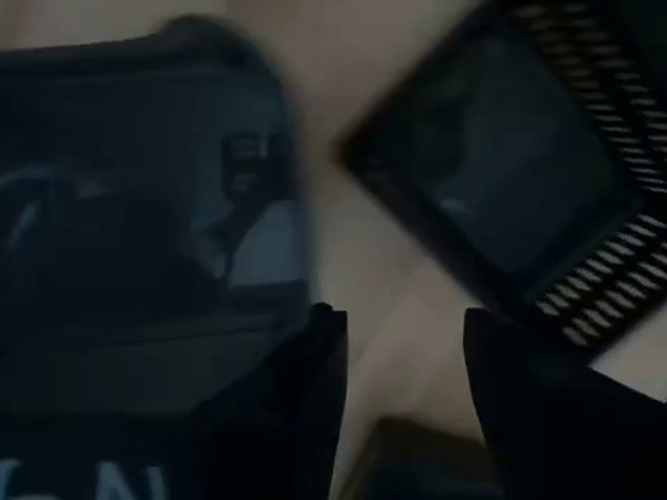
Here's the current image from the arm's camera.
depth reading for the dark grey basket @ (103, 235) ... 22.6 centimeters
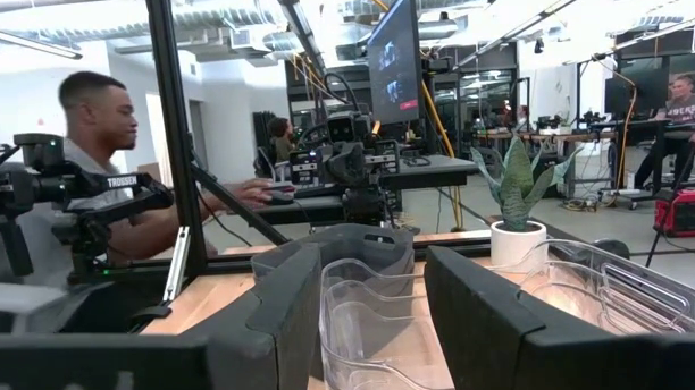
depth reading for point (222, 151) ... 500.6 centimeters
